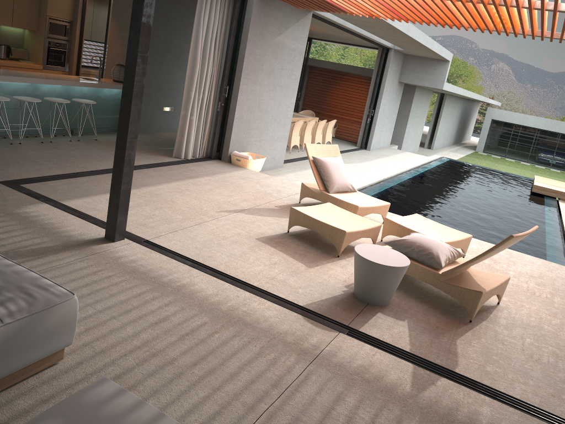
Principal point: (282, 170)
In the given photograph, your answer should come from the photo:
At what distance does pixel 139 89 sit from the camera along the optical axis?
4.03 meters

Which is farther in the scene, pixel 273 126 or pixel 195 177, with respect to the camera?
pixel 273 126

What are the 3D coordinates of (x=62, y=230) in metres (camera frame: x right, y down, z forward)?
(-1.93, 0.52, 4.29)

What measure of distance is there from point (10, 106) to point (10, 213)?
346cm

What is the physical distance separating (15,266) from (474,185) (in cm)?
1229

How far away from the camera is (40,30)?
374 inches

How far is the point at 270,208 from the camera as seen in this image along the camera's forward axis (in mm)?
6230

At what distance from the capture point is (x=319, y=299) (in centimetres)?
397

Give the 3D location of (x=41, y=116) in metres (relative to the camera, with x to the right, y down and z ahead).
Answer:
(-3.81, -0.87, 7.71)

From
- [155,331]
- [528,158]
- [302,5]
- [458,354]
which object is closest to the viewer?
[155,331]

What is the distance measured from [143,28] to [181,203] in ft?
7.79

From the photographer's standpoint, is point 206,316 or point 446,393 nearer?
point 446,393

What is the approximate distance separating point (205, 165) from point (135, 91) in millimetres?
3963

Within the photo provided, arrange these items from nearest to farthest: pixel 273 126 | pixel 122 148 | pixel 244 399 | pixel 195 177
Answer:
pixel 244 399 → pixel 122 148 → pixel 195 177 → pixel 273 126

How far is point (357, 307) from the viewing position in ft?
13.0

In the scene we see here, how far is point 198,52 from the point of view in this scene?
25.0ft

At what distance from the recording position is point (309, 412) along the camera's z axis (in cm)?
259

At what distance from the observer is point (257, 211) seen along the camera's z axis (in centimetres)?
599

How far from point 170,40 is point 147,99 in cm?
127

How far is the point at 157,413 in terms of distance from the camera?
2.04 metres

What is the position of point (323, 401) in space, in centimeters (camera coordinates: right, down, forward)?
(23, 128, 271)

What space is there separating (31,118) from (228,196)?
358 cm

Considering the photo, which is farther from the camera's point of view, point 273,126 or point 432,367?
point 273,126
